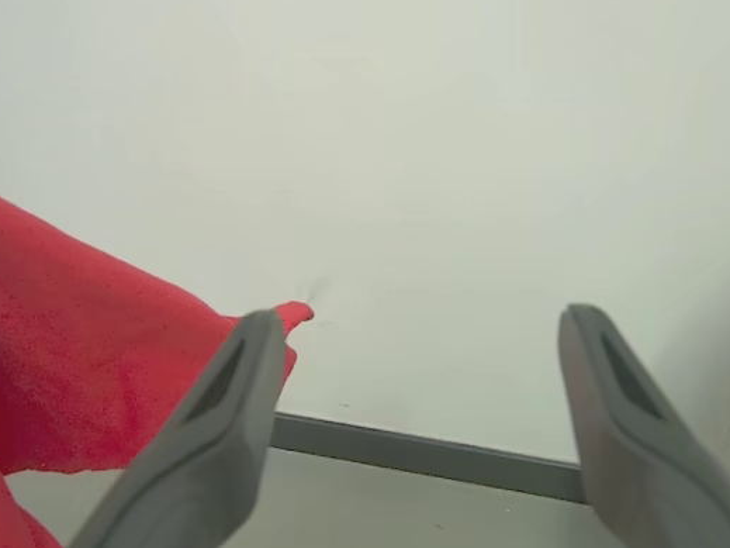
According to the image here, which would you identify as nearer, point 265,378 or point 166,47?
point 265,378

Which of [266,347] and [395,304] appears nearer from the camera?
[266,347]

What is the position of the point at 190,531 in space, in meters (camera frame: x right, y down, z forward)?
(-0.019, 0.028, 0.075)

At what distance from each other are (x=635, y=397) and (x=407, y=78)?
356 mm

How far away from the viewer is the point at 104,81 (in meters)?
0.47

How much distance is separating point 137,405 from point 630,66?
304 millimetres

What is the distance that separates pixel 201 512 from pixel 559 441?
513mm

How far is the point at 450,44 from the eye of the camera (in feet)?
1.29

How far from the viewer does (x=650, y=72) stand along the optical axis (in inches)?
14.58

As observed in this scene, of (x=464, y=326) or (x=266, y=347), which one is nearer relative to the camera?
(x=266, y=347)

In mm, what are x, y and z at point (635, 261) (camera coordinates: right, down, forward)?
(174, -8, 437)

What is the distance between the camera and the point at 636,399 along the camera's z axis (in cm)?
8.1

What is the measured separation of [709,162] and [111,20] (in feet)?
1.22

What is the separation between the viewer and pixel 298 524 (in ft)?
1.93

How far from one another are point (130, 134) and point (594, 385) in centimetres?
46.4

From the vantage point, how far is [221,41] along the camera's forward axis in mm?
431

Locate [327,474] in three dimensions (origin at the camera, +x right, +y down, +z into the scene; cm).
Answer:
(-3.4, 18.4, 62.9)

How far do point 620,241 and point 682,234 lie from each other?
0.119ft

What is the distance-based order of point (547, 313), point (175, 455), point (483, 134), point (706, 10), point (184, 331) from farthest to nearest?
1. point (547, 313)
2. point (483, 134)
3. point (706, 10)
4. point (184, 331)
5. point (175, 455)

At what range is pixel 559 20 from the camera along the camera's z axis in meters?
0.37

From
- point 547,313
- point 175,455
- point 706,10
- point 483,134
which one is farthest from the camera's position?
point 547,313

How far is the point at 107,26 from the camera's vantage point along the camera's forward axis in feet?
1.46

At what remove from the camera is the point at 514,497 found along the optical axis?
60.3cm
